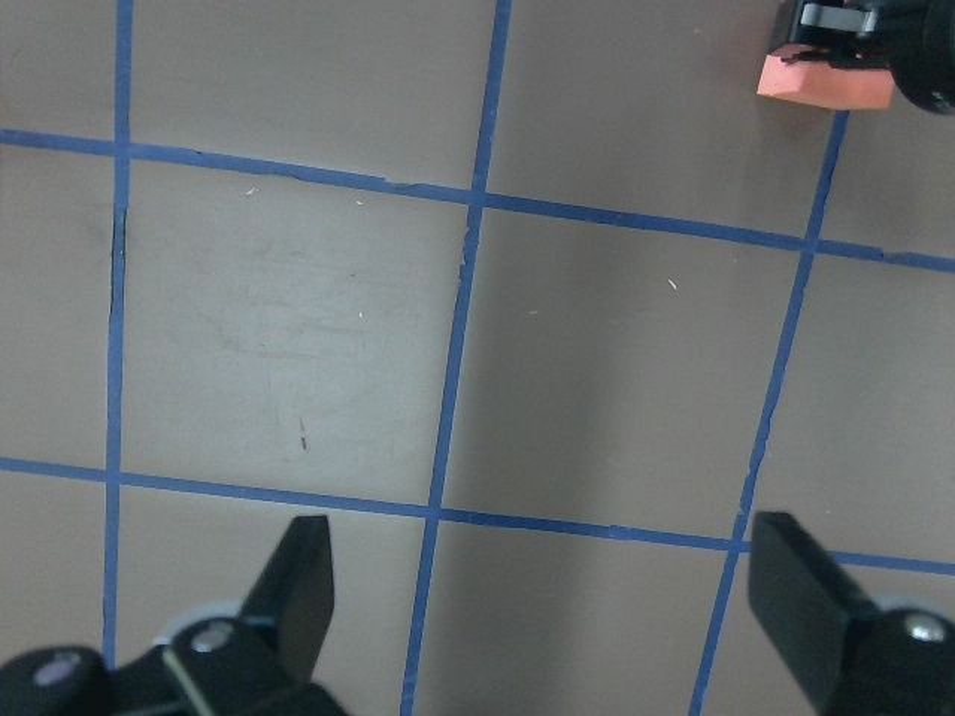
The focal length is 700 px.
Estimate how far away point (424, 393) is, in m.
0.52
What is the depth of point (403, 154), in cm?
47.5
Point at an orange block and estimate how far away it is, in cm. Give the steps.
Pixel: (808, 82)
Endpoints: (761, 77), (891, 94)
Apparent size = sqrt((891 - 761)^2 + (94 - 77)^2) = 131 px
Real size ≈ 8.1 cm
Distance = focal length * real size / apparent size = 700 * 8.1 / 131 = 43.3 cm
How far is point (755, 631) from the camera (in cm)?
57.2
